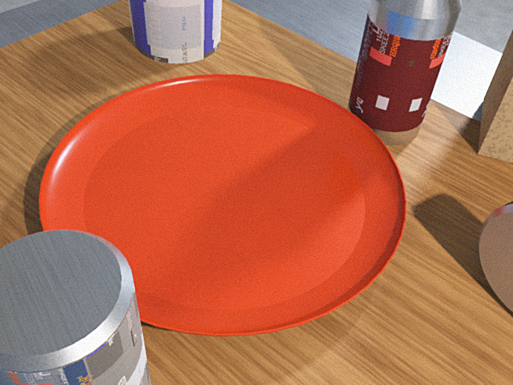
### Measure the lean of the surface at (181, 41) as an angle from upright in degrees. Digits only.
2

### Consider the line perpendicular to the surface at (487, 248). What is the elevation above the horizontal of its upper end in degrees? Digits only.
0

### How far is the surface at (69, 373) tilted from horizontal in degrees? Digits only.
90

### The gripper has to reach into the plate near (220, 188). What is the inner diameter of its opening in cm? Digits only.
26

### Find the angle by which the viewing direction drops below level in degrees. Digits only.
45

